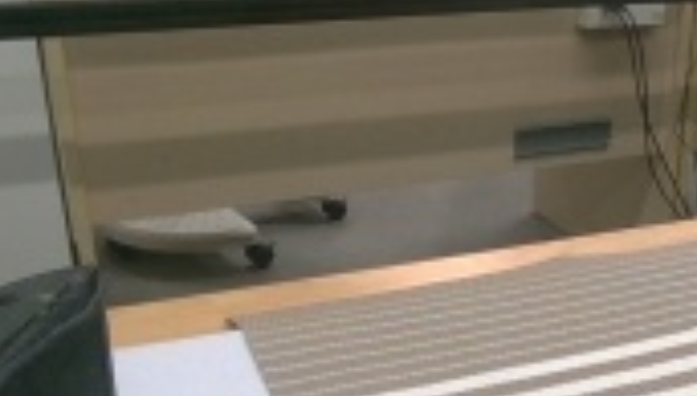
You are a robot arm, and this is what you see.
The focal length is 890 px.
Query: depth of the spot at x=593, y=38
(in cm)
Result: Maybe 164 cm.
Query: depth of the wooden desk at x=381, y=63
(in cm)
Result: Maybe 154 cm.
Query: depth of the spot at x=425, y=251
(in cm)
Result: Maybe 210 cm.
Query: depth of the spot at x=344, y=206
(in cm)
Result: Maybe 234 cm.
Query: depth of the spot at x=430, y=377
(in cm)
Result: Maybe 41 cm.
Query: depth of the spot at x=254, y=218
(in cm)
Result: Maybe 233 cm.
